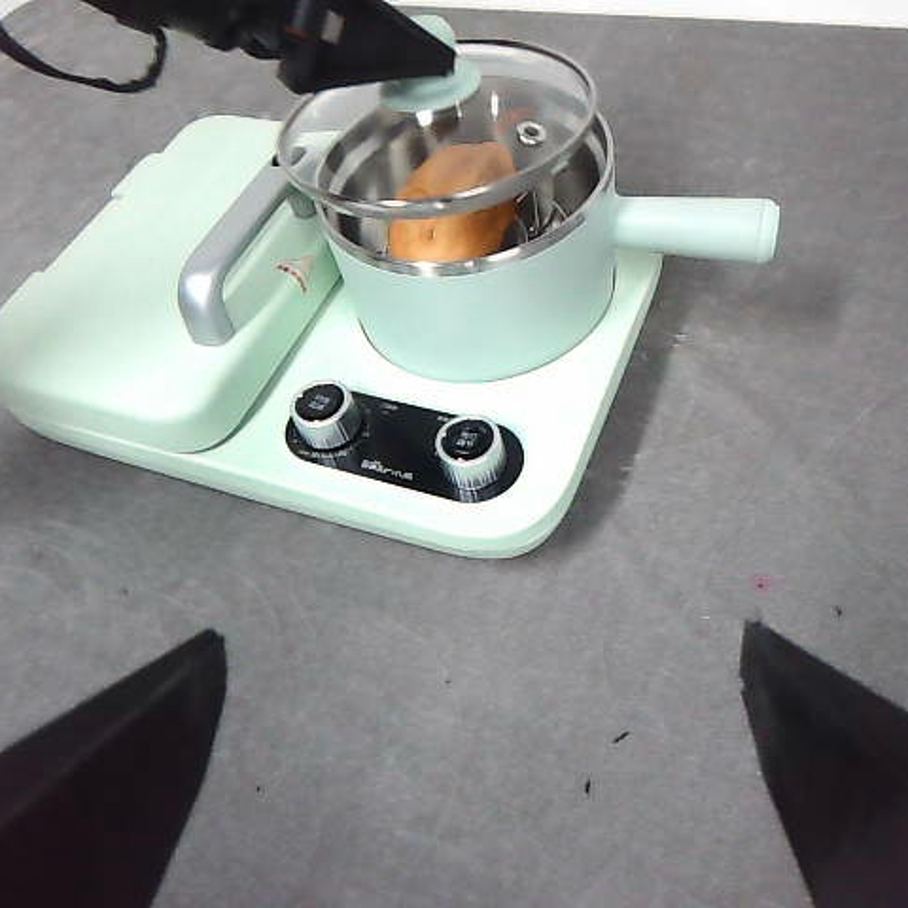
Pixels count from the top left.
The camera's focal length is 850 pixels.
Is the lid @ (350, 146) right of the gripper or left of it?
left
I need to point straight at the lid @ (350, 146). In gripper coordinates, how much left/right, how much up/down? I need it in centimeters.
left 6.9 and up 5.9
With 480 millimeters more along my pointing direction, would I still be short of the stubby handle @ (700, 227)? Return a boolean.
False
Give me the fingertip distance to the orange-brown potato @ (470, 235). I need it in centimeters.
33.5
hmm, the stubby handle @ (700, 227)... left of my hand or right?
right
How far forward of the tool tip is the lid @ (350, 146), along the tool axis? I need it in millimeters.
367
